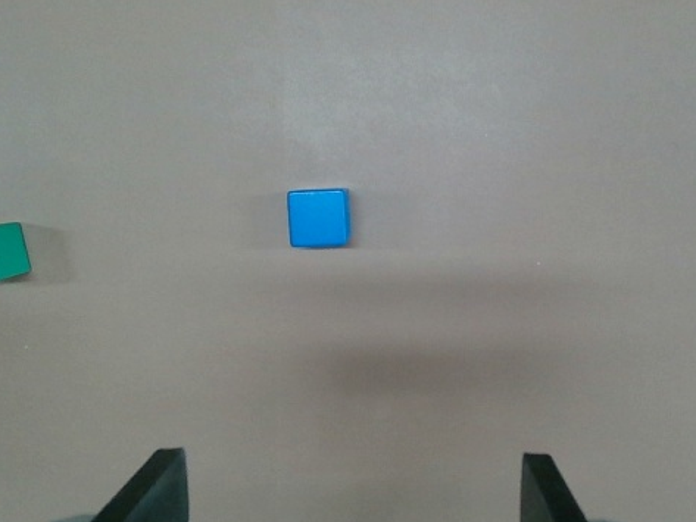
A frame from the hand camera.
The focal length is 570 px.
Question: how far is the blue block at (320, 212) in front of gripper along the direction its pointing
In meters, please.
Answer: approx. 0.349 m

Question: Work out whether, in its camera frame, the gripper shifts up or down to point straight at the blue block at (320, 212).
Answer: up

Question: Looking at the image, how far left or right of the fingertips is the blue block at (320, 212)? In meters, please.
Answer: 0.054 m left

